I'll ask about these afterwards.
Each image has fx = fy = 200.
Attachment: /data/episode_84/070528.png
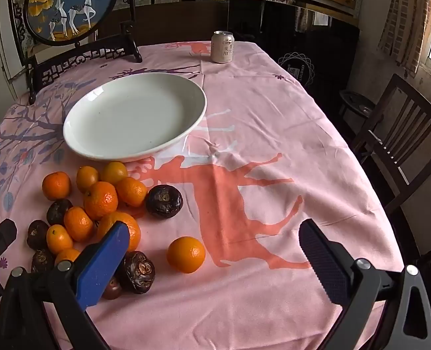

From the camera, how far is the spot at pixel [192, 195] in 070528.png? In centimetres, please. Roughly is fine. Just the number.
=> 24
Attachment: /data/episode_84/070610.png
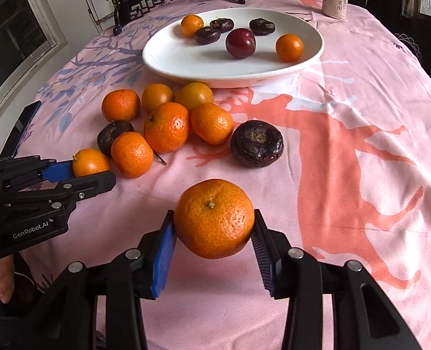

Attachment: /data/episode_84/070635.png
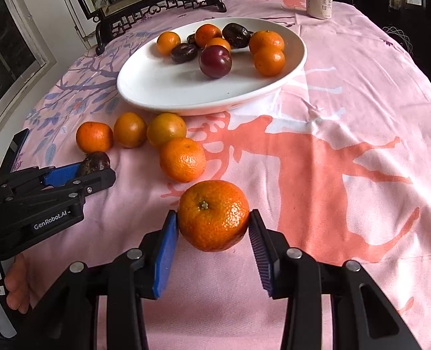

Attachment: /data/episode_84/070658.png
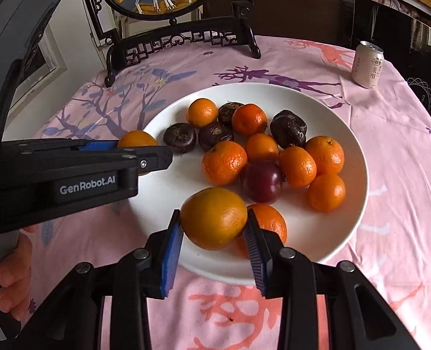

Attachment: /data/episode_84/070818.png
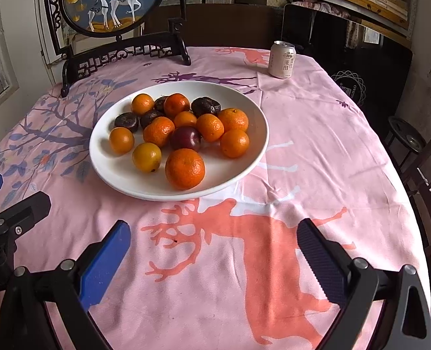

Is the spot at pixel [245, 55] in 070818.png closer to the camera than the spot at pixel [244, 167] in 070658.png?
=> no
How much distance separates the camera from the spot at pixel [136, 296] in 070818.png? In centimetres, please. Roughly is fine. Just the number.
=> 16
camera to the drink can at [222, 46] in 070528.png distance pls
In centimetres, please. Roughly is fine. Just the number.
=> 47
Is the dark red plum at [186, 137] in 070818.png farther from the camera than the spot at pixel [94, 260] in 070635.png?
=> yes
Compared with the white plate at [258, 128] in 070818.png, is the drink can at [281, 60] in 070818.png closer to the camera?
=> no
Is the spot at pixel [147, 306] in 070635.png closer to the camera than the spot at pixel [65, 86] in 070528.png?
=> yes
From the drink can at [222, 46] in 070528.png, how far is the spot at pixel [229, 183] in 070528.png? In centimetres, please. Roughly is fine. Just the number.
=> 42
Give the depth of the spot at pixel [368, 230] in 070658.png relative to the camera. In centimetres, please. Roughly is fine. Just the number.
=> 16
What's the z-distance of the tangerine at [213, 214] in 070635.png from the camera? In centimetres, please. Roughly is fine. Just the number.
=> 11
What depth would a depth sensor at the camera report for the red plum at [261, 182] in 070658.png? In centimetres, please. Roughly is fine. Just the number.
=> 17
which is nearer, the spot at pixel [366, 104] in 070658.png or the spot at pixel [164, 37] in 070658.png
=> spot at pixel [366, 104] in 070658.png
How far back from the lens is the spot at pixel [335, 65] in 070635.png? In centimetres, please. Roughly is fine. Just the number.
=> 21
